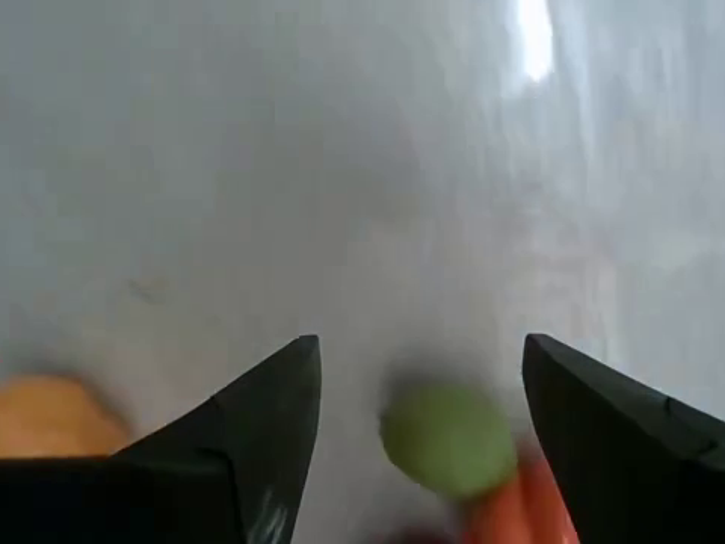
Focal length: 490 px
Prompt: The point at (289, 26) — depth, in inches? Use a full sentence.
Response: Relative to the camera, the point at (289, 26) sits at a depth of 7.8 in.

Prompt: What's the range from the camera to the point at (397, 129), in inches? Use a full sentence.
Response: Seen from the camera, the point at (397, 129) lies at a depth of 8.1 in.

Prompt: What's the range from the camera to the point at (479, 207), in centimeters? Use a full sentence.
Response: The z-distance from the camera to the point at (479, 207) is 21.1 cm.

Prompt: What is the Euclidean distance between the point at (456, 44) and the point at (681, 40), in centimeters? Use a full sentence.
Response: Between the point at (456, 44) and the point at (681, 40), the distance is 8.6 cm.

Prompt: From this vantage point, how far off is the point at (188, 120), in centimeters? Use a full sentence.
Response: The camera is separated from the point at (188, 120) by 21.5 cm.

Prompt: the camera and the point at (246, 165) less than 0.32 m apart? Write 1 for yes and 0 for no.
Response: 1

